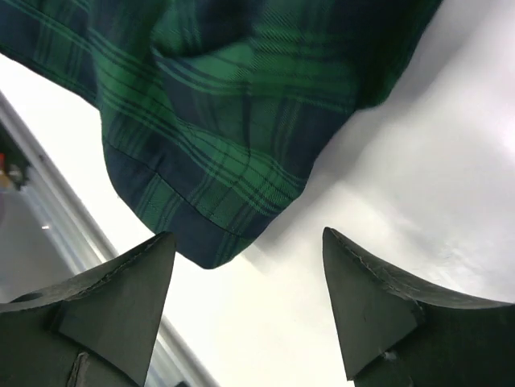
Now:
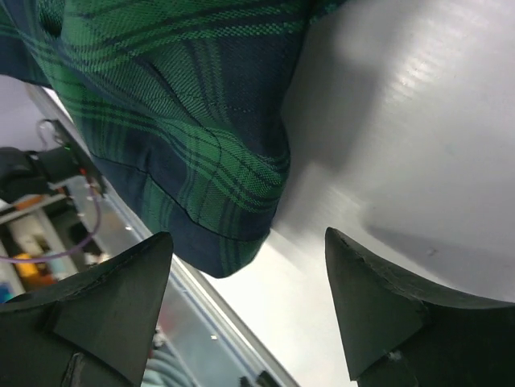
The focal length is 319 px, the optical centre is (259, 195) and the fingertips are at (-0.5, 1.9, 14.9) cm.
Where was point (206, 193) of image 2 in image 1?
[224, 196]
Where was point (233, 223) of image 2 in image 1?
[244, 222]
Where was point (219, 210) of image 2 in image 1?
[234, 210]
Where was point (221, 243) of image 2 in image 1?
[225, 237]
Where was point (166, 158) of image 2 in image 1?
[180, 163]
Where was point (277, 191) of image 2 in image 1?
[288, 202]
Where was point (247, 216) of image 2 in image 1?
[258, 218]
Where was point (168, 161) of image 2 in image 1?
[182, 166]
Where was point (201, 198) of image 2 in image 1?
[218, 200]
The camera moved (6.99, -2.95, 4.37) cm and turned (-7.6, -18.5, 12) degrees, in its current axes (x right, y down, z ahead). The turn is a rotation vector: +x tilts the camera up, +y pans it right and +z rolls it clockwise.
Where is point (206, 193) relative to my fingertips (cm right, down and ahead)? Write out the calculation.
In image 1: (224, 196)
Lens distortion: small
Without the rotation = (224, 196) rotated by (7.6, 18.5, -12) degrees = (324, 149)
Disparity in x = 324 − 206 = 118 px
Pixels from centre = 324 − 259 = 65 px
Depth = (focal length × move right − pixels from centre × move ahead) / disparity = (319 × 6.99 − 65 × 4.37) / 118 = (2229.81 − 284.05) / 118 = 1945.76 / 118 = 16.5 cm
Right of the camera = (x − centre x) × depth / focal length = (206 − 259) × 16.5 / 319 = -2.7 cm
Down from the camera = (y − centre y) × depth / focal length = (193 − 195) × 16.5 / 319 = -0.1 cm
From the fingertips = (right, down, depth) − fingertips = (-2.7, -0.1, 16.5) − (-0.5, 1.9, 14.9) = (-2.2, -2.0, 1.6) cm
Would closing now pinch that exact spot? no
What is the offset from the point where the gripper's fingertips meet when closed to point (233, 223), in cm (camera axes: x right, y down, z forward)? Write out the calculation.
In image 1: (244, 222)
Lens distortion: small
Without the rotation = (244, 222) rotated by (7.6, 18.5, -12) degrees = (350, 171)
Disparity in x = 350 − 233 = 117 px
Pixels from centre = 350 − 259 = 91 px
Depth = (focal length × move right − pixels from centre × move ahead) / disparity = (319 × 6.99 − 91 × 4.37) / 117 = (2229.81 − 397.67) / 117 = 1832.14 / 117 = 15.7 cm
Right of the camera = (x − centre x) × depth / focal length = (233 − 259) × 15.7 / 319 = -1.3 cm
Down from the camera = (y − centre y) × depth / focal length = (223 − 195) × 15.7 / 319 = 1.4 cm
From the fingertips = (right, down, depth) − fingertips = (-1.3, 1.4, 15.7) − (-0.5, 1.9, 14.9) = (-0.8, -0.5, 0.8) cm
Would closing now pinch that exact spot? maybe
